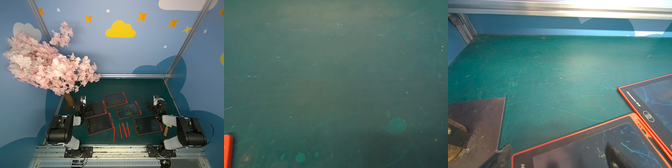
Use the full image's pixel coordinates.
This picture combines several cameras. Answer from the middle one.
Operator: Tell me the distance from the camera to the spot at pixel 318,77. I need it in m. Just the number.
Robot: 0.212
Operator: how far away is the spot at pixel 322,31 from the camera in this shot
I need it in m. Just the number.
Robot: 0.252
Operator: Can you see whether the spot at pixel 422,121 or the spot at pixel 406,64 is farther from the camera?
Robot: spot at pixel 406,64
Operator: What's the distance between the spot at pixel 442,64 and the spot at pixel 318,77? I need it in m. Just the number.
Robot: 0.141
Operator: Tell me the distance between the spot at pixel 422,121 and the spot at pixel 322,31. I need it in m. Just the number.
Robot: 0.163
Operator: Estimate how far from the lens the spot at pixel 281,19 is. I need it in m. Just the number.
Robot: 0.275
